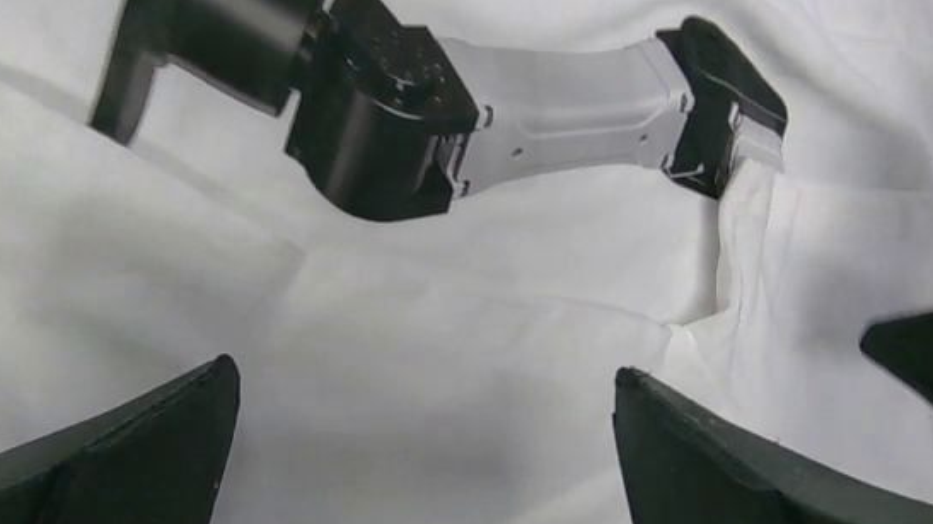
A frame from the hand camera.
Does the white cloth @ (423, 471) lie closer than 0.04 metres to the tips of the claw? Write 1 for yes and 0 for no. Answer: 0
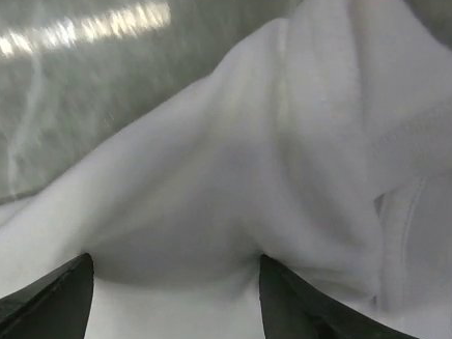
Does the white cloth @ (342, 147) lie closer than 0.09 metres to the tips of the claw? Write 1 for yes and 0 for no. Answer: 1
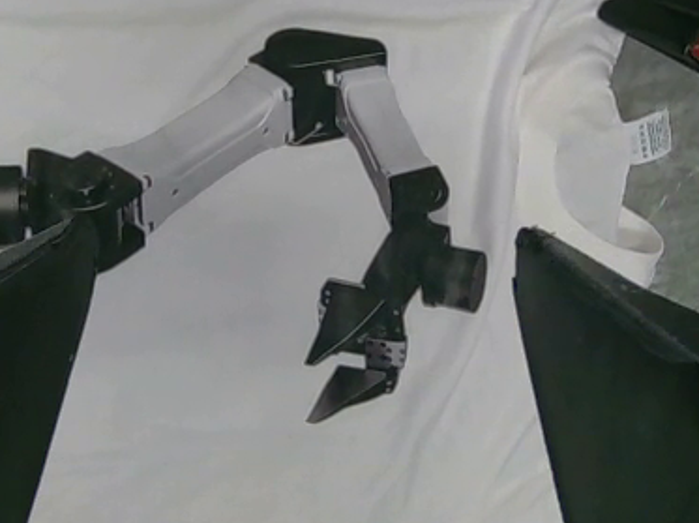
Does the care label @ (647, 132) lie closer than 0.76 metres to the tips of the claw? Write 1 for yes and 0 for no. Answer: 1
